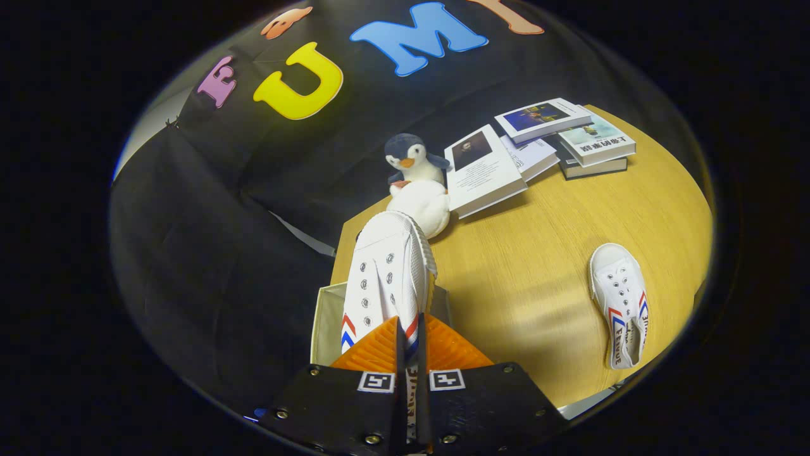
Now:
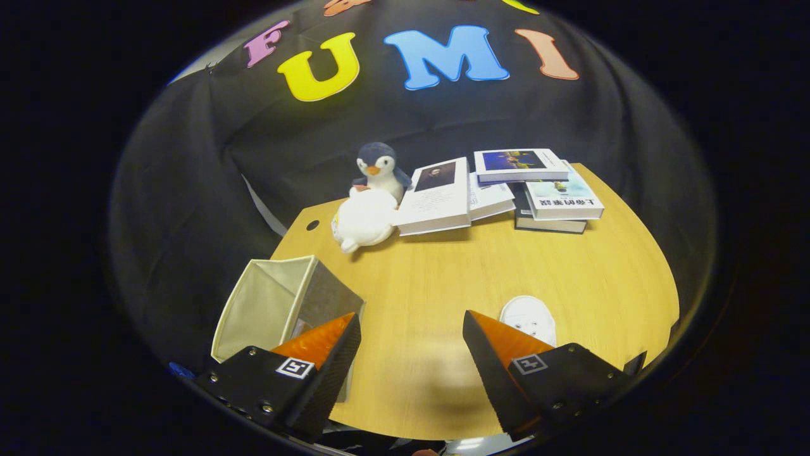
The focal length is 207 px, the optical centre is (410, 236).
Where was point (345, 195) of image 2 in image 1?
[383, 196]
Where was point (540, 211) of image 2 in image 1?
[585, 157]
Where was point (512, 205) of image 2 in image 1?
[556, 158]
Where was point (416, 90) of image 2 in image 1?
[409, 75]
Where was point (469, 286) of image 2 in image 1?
[548, 249]
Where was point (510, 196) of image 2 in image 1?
[552, 150]
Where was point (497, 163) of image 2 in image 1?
[523, 122]
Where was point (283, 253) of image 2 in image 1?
[341, 272]
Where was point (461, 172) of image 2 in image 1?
[494, 139]
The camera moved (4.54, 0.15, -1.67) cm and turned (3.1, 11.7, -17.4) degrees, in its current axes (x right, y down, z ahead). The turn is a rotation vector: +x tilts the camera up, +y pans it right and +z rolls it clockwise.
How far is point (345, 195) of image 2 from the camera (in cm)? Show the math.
Match in image 1: (383, 196)
Lens distortion: too large to triangulate
Depth by eye ~ 81.8 cm
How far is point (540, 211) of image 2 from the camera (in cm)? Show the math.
Match in image 1: (585, 157)
Lens distortion: too large to triangulate
Depth by eye ~ 34.8 cm
